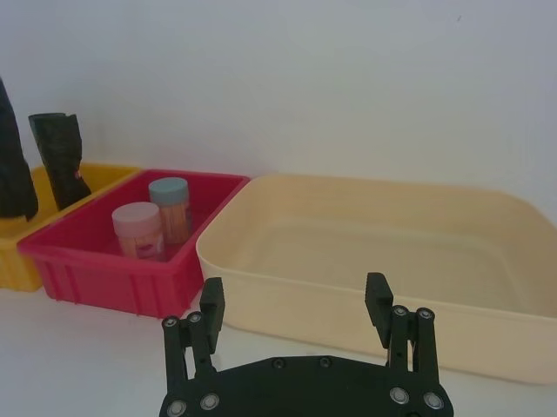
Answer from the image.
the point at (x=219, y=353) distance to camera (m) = 0.306
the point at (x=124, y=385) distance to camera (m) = 0.283
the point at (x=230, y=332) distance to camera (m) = 0.323
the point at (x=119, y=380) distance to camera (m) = 0.287
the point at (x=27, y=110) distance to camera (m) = 0.562
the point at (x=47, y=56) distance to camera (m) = 0.516
